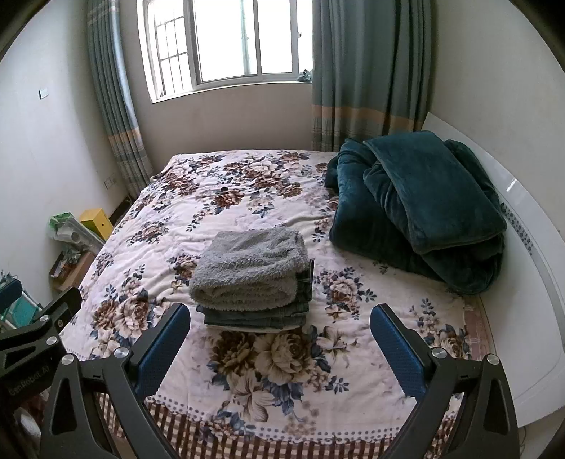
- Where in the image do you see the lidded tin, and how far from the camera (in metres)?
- Not in frame
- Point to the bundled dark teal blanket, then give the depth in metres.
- x=414, y=210, 0.660 meters
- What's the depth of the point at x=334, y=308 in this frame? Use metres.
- 0.714 meters
